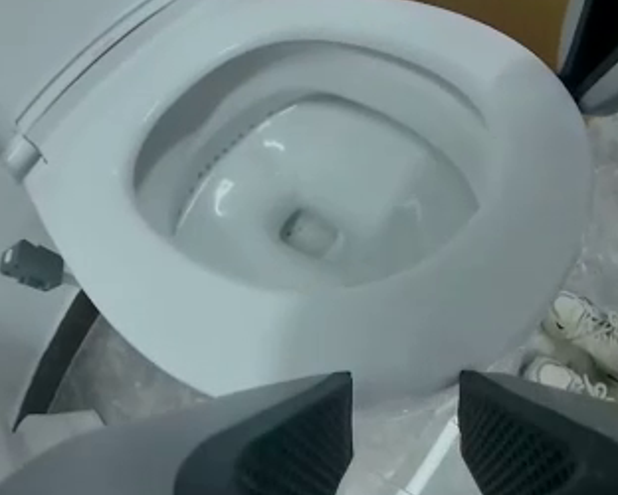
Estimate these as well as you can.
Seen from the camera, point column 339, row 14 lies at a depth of 249 millimeters.
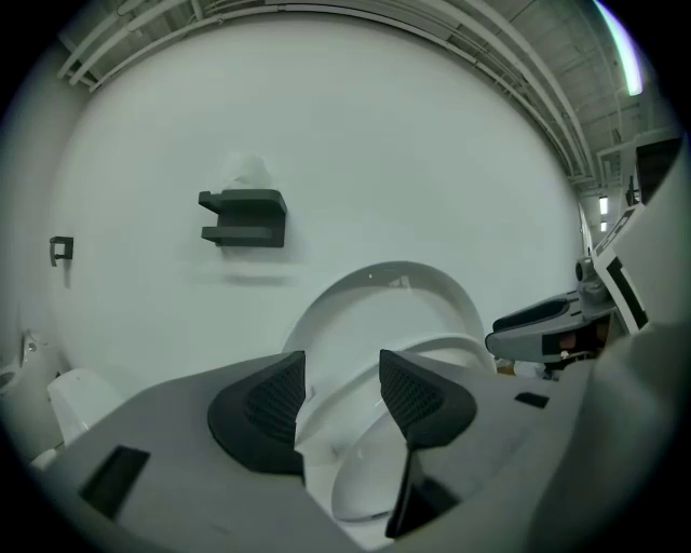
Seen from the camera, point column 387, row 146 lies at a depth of 399 millimeters.
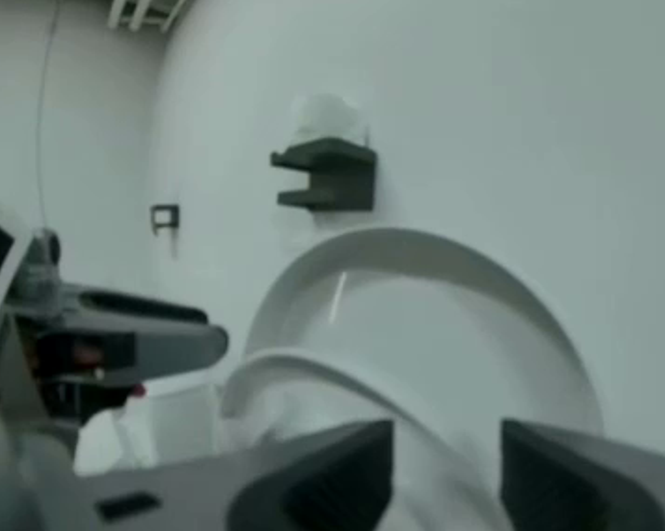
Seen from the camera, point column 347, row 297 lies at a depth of 259 millimeters.
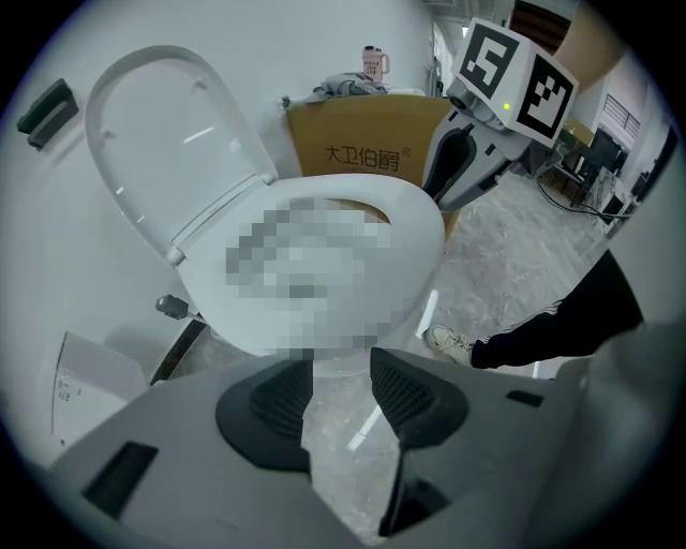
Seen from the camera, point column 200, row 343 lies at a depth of 657 millimeters.
